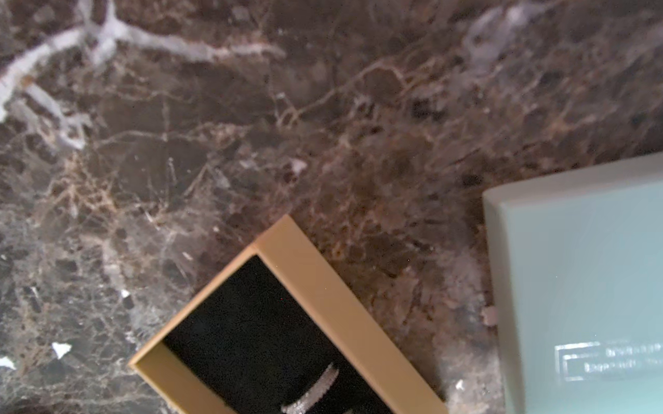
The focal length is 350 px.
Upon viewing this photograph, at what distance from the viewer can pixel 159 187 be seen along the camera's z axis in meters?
0.106

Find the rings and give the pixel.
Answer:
[310, 398]

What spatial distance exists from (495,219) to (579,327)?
3.0cm

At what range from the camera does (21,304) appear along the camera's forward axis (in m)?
0.126

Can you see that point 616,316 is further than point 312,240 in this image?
No

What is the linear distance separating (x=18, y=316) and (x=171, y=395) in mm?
79

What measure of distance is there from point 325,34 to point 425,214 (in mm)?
50

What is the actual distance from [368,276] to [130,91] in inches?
3.22

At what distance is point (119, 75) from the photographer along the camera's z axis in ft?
0.329

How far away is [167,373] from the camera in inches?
3.70

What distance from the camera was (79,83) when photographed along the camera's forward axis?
4.04 inches

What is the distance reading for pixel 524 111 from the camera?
0.279ft

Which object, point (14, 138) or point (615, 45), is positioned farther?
point (14, 138)

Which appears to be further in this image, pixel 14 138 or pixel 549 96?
pixel 14 138

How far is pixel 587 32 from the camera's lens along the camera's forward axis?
0.260 ft

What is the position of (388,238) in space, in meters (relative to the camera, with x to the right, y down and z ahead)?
(0.016, 0.009, 0.098)

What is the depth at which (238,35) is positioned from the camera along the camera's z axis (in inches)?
3.64

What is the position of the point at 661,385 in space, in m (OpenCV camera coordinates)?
(0.078, 0.040, 0.077)
